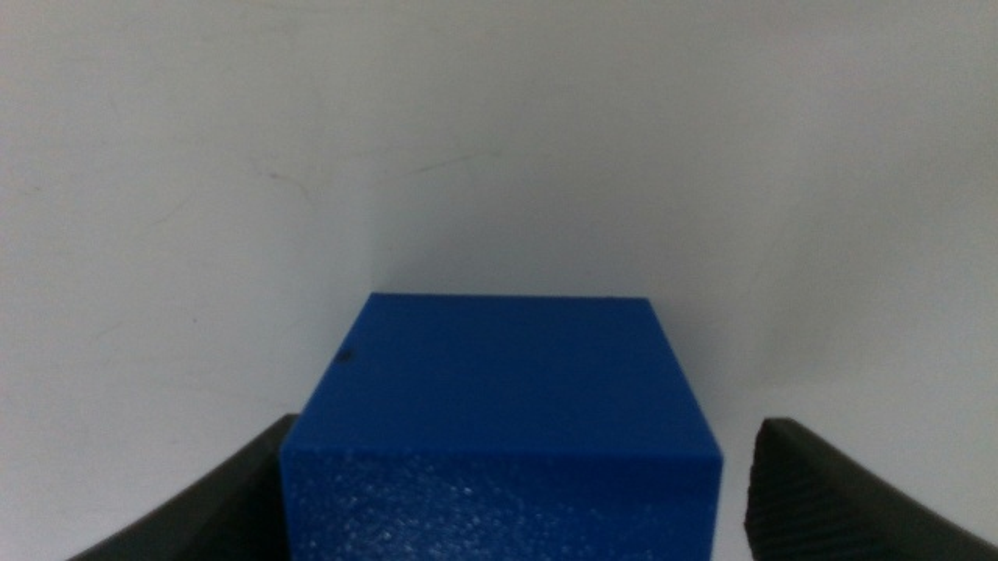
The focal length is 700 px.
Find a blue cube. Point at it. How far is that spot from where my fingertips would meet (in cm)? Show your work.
Where the fingertips would meet: pixel (532, 474), depth: about 11.9 cm
Blue cube: pixel (501, 438), depth: about 8.2 cm
Ahead = object depth - fingertip depth = 8.2 - 11.9 = -3.7 cm
Right of the fingertips: about -0.6 cm
Down from the fingertips: about -1.4 cm
Total distance = sqrt(ahead^2 + right^2 + down^2) = sqrt((-3.7)^2 + (-0.6)^2 + (-1.4)^2) = 4.0 cm
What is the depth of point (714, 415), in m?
0.132
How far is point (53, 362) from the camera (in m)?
0.132
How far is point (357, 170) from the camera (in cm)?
12.0
